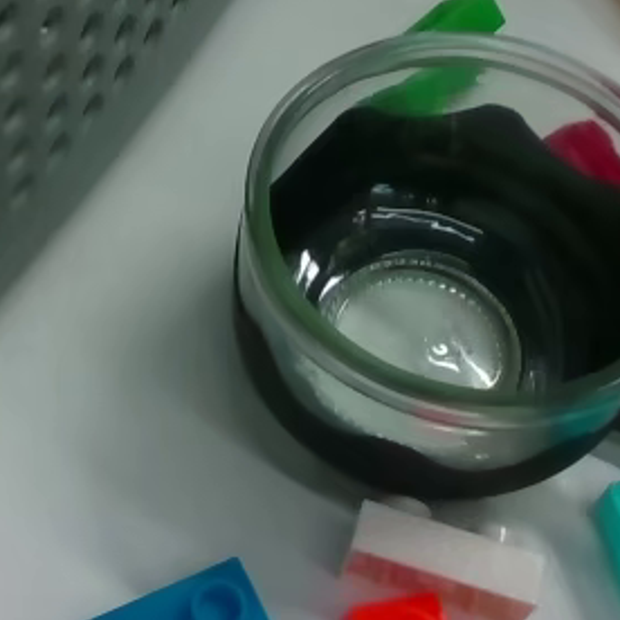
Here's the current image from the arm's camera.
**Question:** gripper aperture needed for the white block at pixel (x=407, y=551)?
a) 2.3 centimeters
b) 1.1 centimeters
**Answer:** b)

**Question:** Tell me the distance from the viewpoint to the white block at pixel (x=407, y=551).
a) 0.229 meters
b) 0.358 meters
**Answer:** a)

